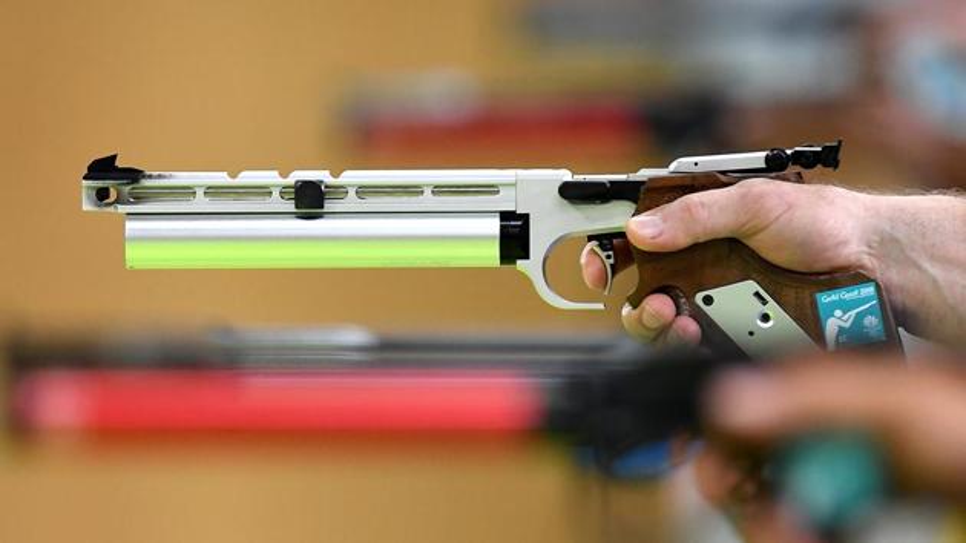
**Is distance camera to the wooden pistol grip at pixel (735, 269) smaller than 130 centimetres? Return JSON.**
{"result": true}

**How long would a straight line from the wooden pistol grip at pixel (735, 269) to the blue sticker at pixel (851, 316) be (cm)? Return JSON.**
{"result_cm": 6.1}

**nearer the camera? pixel (952, 175) or the blue sticker at pixel (851, 316)
Return JSON.**
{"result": "blue sticker at pixel (851, 316)"}

**Is the camera more than 40 centimetres away from pixel (468, 197)? Return JSON.**
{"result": true}

**Tell me the distance from the viewpoint to pixel (933, 388). In cm, please. Return JSON.**
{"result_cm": 58.7}

**In this image, is pixel (928, 318) over 200 centimetres away from the camera? Return JSON.**
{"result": false}

**For the log: distance between pixel (928, 318) and pixel (933, 388) (cm)? Return JSON.**
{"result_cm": 47.6}

